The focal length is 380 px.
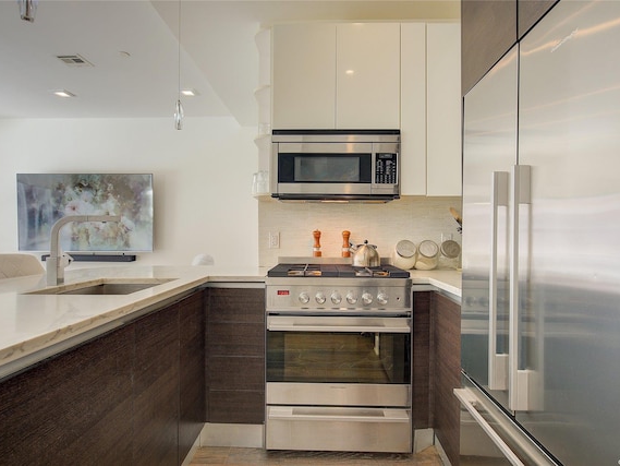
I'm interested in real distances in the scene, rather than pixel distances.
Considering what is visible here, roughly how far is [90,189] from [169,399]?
13.8 feet

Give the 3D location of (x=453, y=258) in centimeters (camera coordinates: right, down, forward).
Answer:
(98, 17, 257)

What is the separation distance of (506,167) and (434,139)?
1355mm

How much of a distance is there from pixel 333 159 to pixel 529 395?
1637mm

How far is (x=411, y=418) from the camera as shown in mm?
1966

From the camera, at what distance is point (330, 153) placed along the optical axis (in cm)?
226

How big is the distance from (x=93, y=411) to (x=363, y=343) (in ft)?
4.23

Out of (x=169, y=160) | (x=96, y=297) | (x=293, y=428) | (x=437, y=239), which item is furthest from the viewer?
(x=169, y=160)

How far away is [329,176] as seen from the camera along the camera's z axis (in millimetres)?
2270

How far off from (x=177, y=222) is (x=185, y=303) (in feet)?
11.2

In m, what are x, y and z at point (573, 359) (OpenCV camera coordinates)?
(0.53, 0.25, 0.76)

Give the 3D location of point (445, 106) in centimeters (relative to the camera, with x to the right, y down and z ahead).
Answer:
(82, -77, 231)

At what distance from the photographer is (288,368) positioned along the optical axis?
6.52 ft

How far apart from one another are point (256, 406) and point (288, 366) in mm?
292

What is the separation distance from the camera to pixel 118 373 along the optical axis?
1.11 m

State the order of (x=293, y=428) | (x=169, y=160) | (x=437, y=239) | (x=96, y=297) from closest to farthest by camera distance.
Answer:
1. (x=96, y=297)
2. (x=293, y=428)
3. (x=437, y=239)
4. (x=169, y=160)

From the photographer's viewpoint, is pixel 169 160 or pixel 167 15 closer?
pixel 167 15

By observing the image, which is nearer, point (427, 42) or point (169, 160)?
point (427, 42)

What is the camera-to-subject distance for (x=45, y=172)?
4935mm

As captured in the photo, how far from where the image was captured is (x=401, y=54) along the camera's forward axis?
229cm

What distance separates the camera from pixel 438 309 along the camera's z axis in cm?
190

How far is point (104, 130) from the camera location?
16.1 ft

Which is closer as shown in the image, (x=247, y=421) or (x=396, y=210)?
(x=247, y=421)
